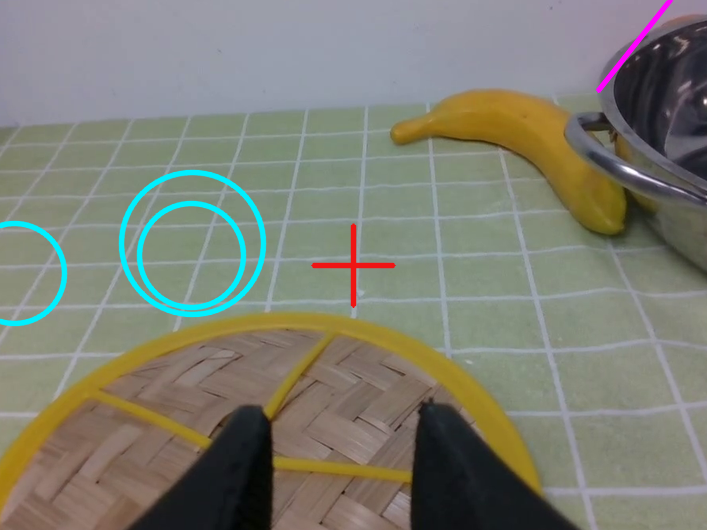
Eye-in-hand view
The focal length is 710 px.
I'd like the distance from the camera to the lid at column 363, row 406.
28.8cm, roughly.
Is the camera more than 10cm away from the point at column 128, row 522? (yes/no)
yes
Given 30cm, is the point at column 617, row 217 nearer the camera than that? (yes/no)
no
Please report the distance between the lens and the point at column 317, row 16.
That's 48.4cm.
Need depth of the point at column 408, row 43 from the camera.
Its depth is about 50.1cm.
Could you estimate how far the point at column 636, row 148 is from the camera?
It's about 31.9cm away.
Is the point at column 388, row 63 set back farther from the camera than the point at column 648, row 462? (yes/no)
yes
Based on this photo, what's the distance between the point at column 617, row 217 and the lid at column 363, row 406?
It's about 17.2cm.
